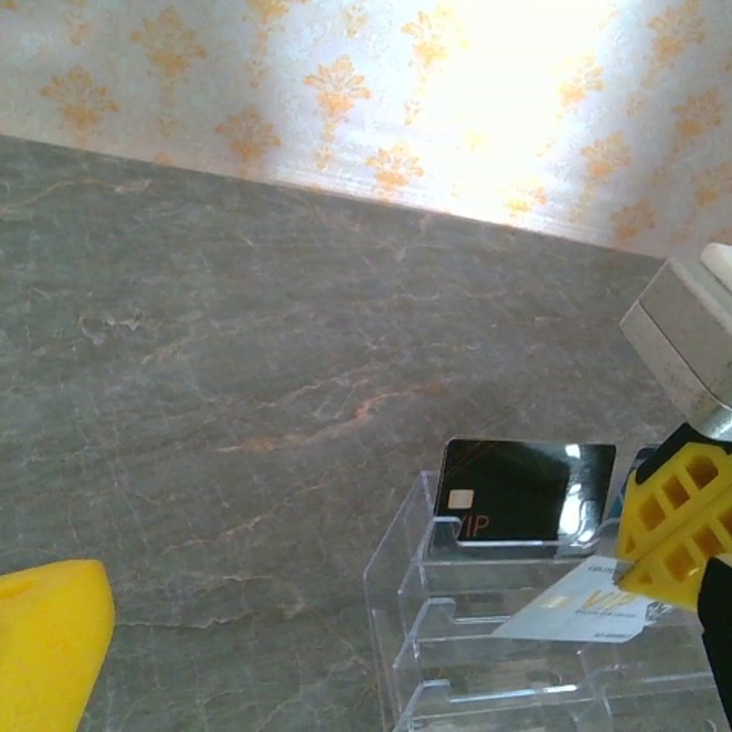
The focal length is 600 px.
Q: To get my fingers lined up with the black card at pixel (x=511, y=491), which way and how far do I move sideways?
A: Compared with the fingertips, the black card at pixel (x=511, y=491) sits off to the side by 0.049 meters right.
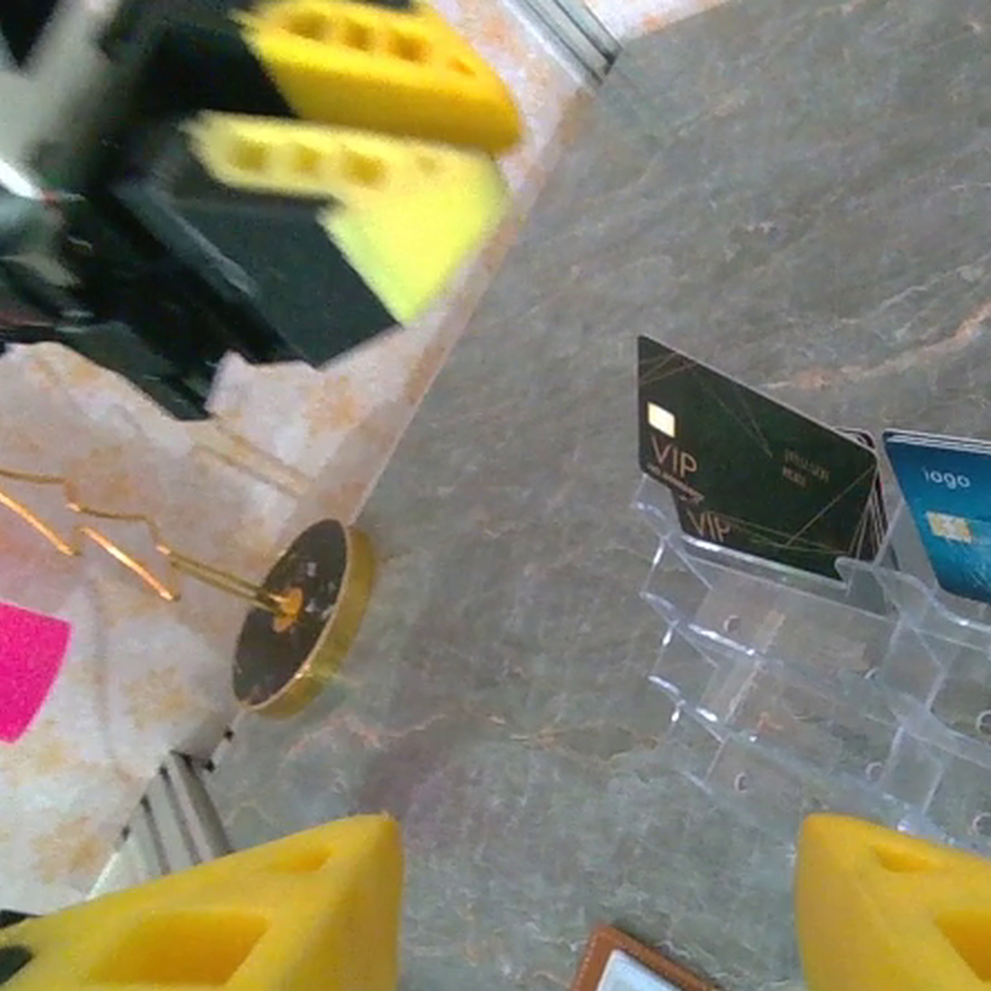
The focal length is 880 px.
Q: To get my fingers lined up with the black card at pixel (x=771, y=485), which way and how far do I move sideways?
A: Compared with the fingertips, the black card at pixel (x=771, y=485) sits off to the side by 0.050 meters right.
